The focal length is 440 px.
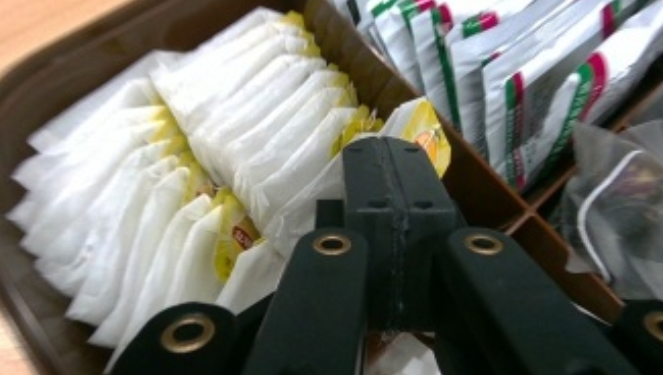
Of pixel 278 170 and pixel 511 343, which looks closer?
pixel 511 343

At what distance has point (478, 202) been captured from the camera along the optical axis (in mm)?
148

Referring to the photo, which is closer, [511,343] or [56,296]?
[511,343]

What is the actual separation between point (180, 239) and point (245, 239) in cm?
2.1

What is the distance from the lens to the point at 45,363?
4.09 inches

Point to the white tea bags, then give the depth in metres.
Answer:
(170, 178), 0.146 metres

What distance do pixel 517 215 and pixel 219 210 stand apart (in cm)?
9.6

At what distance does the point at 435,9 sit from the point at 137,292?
5.12 inches

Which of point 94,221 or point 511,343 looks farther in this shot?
point 94,221

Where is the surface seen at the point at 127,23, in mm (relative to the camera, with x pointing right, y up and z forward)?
(-64, 52, 142)

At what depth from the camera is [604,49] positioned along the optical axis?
133mm

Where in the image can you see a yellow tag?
(417, 131)

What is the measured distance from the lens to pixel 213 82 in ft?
0.50

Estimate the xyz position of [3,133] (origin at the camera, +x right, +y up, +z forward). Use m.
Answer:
(-0.094, 0.016, 0.130)

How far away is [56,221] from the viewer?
0.14m

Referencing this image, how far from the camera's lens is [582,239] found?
0.12 metres

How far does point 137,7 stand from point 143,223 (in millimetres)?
68

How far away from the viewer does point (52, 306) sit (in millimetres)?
121

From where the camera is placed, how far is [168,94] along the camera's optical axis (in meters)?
0.15
